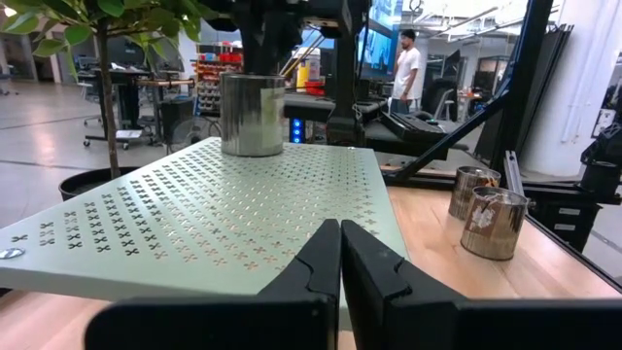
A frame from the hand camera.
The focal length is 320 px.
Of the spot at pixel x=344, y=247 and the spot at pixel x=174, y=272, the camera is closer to the spot at pixel x=344, y=247.
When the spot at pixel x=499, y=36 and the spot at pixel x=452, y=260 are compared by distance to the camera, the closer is the spot at pixel x=452, y=260.
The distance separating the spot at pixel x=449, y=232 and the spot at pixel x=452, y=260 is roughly 0.09 m.
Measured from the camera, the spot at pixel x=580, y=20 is 3.06 m away.
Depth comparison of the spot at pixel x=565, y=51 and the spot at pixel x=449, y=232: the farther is the spot at pixel x=565, y=51.
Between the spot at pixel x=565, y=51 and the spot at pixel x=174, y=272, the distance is 4.23 m.
